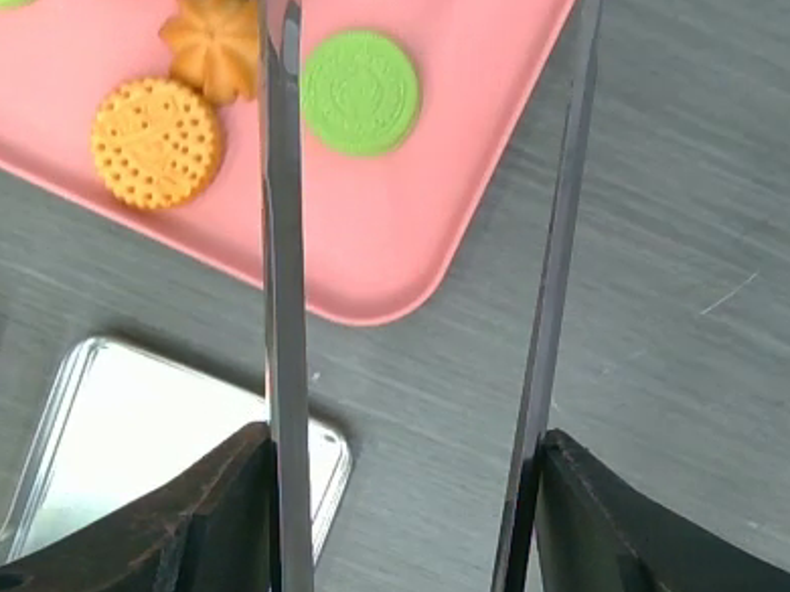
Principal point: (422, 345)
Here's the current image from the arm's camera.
Hey, could you tell me where the orange cookie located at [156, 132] sits relative to the gripper camera? Give me x, y, z in inches, with the axes defined as x right, y up, z backward.
(-3.8, 3.0, -11.3)
